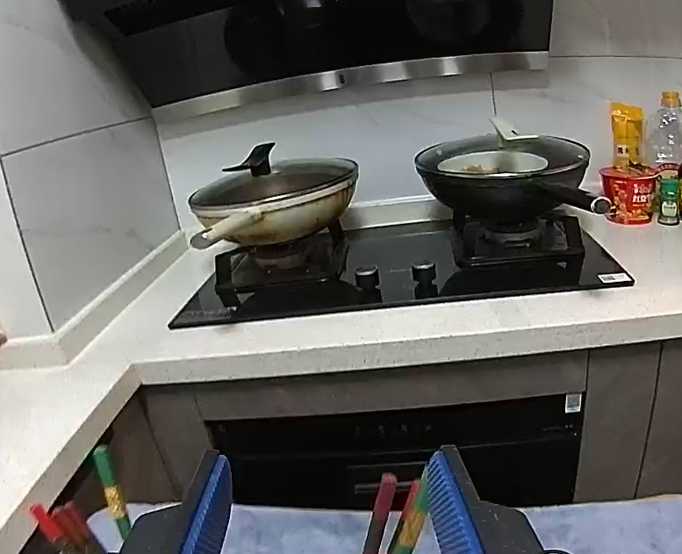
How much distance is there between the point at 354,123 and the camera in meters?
1.213

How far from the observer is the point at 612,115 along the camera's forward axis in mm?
1110

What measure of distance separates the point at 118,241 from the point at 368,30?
0.663 metres

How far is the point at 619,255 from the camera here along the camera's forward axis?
2.942 ft

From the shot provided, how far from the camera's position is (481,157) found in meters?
0.978

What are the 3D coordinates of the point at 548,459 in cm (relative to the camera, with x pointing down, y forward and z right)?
(28.6, 79.3, 33.4)

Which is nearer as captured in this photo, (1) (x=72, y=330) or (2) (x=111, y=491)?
(2) (x=111, y=491)

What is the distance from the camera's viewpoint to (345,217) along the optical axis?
1.270 meters

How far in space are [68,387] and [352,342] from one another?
434mm

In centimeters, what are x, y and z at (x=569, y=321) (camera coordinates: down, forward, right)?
(5.7, 70.2, 31.4)

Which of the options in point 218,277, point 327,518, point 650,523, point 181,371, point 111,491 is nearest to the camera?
point 111,491

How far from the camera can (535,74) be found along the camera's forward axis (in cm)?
112.5

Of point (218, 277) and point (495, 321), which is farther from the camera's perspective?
point (218, 277)

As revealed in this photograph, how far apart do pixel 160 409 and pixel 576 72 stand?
111.8 cm

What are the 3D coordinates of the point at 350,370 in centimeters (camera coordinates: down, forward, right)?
(13.3, 76.4, 1.4)

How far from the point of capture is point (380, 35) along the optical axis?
3.398 feet

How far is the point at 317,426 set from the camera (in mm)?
811

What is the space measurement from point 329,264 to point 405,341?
1.028ft

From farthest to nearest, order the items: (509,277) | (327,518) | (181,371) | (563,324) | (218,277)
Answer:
(218,277) → (509,277) → (181,371) → (563,324) → (327,518)

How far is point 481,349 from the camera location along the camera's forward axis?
72.1 cm

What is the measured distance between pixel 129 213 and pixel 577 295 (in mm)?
892

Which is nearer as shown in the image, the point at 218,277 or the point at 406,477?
the point at 406,477

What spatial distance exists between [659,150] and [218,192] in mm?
974
